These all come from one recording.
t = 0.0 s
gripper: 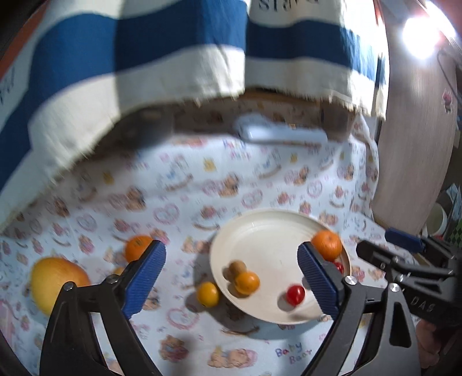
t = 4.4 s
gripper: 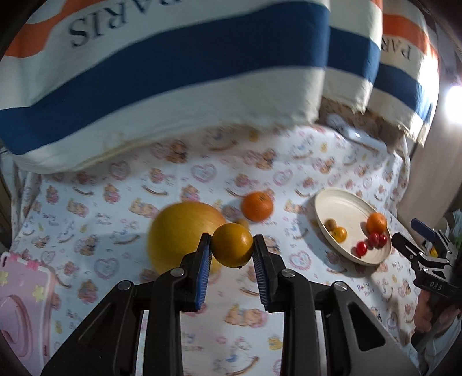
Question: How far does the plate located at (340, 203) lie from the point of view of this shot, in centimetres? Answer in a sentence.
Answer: The z-distance from the camera to the plate located at (340, 203) is 33.2cm.

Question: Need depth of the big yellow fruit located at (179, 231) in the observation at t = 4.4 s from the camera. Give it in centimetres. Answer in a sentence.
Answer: The z-distance from the camera to the big yellow fruit located at (179, 231) in the observation at t = 4.4 s is 14.3cm.

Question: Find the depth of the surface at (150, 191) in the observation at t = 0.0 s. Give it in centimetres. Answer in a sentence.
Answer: The surface at (150, 191) in the observation at t = 0.0 s has a depth from the camera of 21.3cm.

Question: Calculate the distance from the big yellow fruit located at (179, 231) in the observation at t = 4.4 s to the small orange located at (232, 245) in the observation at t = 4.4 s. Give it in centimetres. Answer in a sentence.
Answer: A straight line from the big yellow fruit located at (179, 231) in the observation at t = 4.4 s to the small orange located at (232, 245) in the observation at t = 4.4 s would be 5.8cm long.

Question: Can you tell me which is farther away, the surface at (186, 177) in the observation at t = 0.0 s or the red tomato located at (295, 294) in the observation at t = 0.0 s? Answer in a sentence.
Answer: From the camera's viewpoint, the farther of the surface at (186, 177) in the observation at t = 0.0 s and the red tomato located at (295, 294) in the observation at t = 0.0 s is the surface at (186, 177) in the observation at t = 0.0 s.

